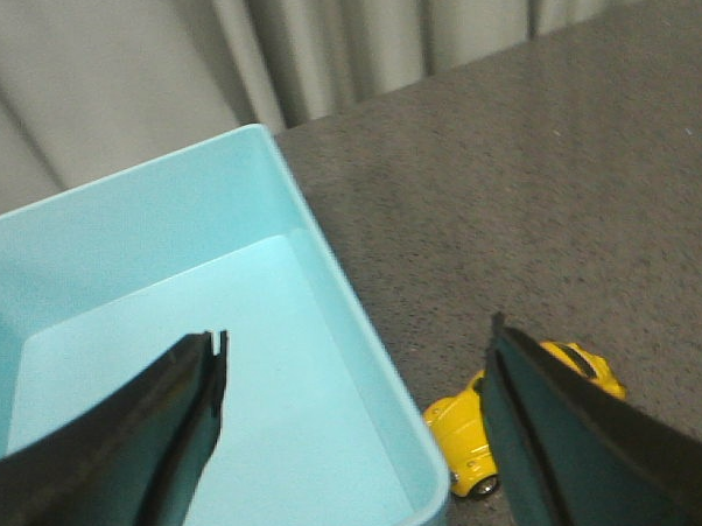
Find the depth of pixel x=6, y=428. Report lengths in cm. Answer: 37.7 centimeters
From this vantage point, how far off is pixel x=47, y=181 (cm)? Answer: 56.6 centimeters
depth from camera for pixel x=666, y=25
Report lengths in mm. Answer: 607 millimeters
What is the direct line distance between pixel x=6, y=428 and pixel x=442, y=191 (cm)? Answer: 35.8 centimeters
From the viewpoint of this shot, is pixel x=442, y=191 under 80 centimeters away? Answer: Yep
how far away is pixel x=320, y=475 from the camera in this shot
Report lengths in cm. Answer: 31.2 centimeters
